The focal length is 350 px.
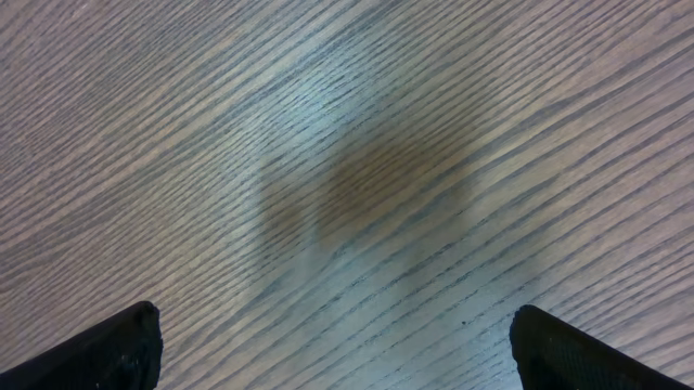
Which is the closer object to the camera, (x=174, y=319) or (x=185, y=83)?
(x=185, y=83)

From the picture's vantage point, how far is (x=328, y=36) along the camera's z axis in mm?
172

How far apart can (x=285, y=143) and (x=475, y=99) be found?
97 millimetres

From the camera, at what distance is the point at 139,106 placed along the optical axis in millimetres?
184

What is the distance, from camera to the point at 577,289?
0.18 meters

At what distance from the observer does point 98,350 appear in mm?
71

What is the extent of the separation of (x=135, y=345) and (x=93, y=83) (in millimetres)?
161

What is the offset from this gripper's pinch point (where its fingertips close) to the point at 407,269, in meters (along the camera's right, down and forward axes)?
(0.034, 0.005, 0.092)

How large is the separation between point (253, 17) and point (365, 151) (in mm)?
86

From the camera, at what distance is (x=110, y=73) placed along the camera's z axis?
0.18 m

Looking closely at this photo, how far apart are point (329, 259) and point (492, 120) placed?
10.9 cm

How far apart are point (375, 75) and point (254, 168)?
0.08 m

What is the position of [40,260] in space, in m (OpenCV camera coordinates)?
(-0.177, 0.039, 0.203)

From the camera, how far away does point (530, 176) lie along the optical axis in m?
0.17

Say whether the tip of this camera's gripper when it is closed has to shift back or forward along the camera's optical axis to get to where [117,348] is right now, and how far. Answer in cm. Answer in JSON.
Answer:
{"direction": "back", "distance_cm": 1.8}

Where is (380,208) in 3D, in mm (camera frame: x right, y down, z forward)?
(19, 8, 183)

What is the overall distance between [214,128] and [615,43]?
0.652 ft

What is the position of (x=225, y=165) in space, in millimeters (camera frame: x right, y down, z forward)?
(-63, -15, 186)

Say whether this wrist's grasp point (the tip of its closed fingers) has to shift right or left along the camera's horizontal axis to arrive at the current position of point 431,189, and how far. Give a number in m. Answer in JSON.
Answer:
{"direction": "right", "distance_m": 0.045}

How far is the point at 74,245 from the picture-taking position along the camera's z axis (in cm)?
20.0

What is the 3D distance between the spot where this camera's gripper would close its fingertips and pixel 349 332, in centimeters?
10.9

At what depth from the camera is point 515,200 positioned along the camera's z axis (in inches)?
6.98

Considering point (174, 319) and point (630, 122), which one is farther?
point (174, 319)

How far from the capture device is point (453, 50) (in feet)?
0.55
